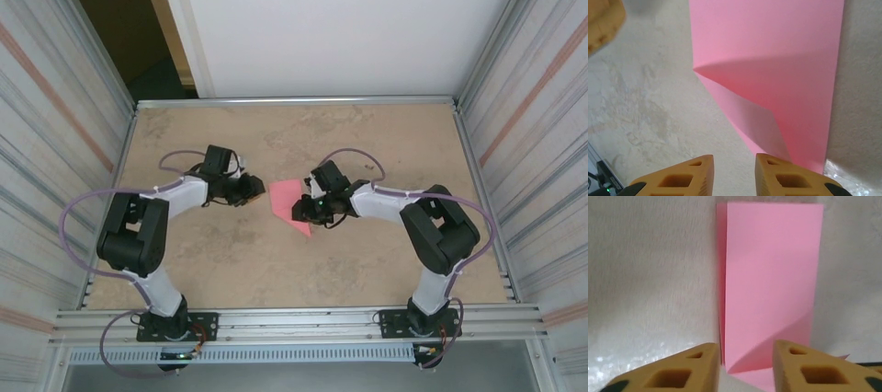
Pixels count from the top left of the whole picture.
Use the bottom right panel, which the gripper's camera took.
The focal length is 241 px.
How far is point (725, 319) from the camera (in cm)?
14.4
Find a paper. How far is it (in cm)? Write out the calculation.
Location: (772, 283)
Endpoints: (752, 385), (770, 202)
Apparent span = √((770 − 752)² + (385 − 202)²) = 184 px
Physical span ≈ 12.5 cm
Depth = focal length × physical span / apparent span = 241 × 12.5 / 184 = 16.4 cm
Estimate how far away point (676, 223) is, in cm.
11.6
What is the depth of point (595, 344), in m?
0.10
